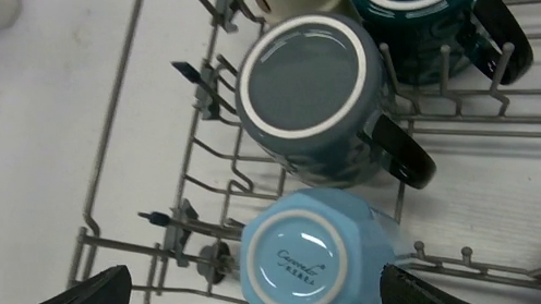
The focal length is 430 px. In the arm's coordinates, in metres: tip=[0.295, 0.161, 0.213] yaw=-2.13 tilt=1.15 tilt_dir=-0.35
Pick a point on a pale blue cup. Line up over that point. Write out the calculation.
Pale blue cup: at (316, 252)
Spot straight below the gripper: (298, 277)
Offset right in the image ~ 0.009 m
Offset up in the image ~ 0.012 m
Image right, in the arm's axes = (cos(yaw), sin(yaw)) = (cos(-2.13), sin(-2.13)) = (-0.531, -0.848)
Image up, in the arm's axes = (-sin(yaw), cos(yaw)) = (0.848, -0.531)
Move = offset right * image right + offset up * image up = 0.009 * (-0.531, -0.848) + 0.012 * (0.848, -0.531) = (0.005, -0.014) m
Goal = tip + move = (0.295, 0.161) + (0.005, -0.014) = (0.300, 0.147) m
Distance to move = sqrt(0.005**2 + (-0.014)**2) = 0.015 m
Already lined up (within 0.02 m)? 0.015 < 0.02, so yes
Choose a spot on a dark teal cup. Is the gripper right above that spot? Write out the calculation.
Dark teal cup: at (423, 1)
Spot straight below the gripper: (298, 277)
Offset right in the image ~ 0.063 m
Offset up in the image ~ 0.141 m
Image right, in the arm's axes = (cos(yaw), sin(yaw)) = (cos(-2.13), sin(-2.13)) = (-0.531, -0.848)
Image up, in the arm's axes = (-sin(yaw), cos(yaw)) = (0.848, -0.531)
Move = offset right * image right + offset up * image up = 0.063 * (-0.531, -0.848) + 0.141 * (0.848, -0.531) = (0.086, -0.128) m
Goal = tip + move = (0.295, 0.161) + (0.086, -0.128) = (0.381, 0.033) m
Distance to move = sqrt(0.086**2 + (-0.128)**2) = 0.154 m
Lined up (within 0.02 m)? 0.154 >= 0.02, so no
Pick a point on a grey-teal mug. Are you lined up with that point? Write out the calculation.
Grey-teal mug: at (314, 92)
Spot straight below the gripper: (298, 277)
Offset right in the image ~ 0.005 m
Offset up in the image ~ 0.099 m
Image right, in the arm's axes = (cos(yaw), sin(yaw)) = (cos(-2.13), sin(-2.13)) = (-0.531, -0.848)
Image up, in the arm's axes = (-sin(yaw), cos(yaw)) = (0.848, -0.531)
Move = offset right * image right + offset up * image up = 0.005 * (-0.531, -0.848) + 0.099 * (0.848, -0.531) = (0.081, -0.057) m
Goal = tip + move = (0.295, 0.161) + (0.081, -0.057) = (0.376, 0.104) m
Distance to move = sqrt(0.081**2 + (-0.057)**2) = 0.099 m
Lined up (within 0.02 m)? 0.099 >= 0.02, so no
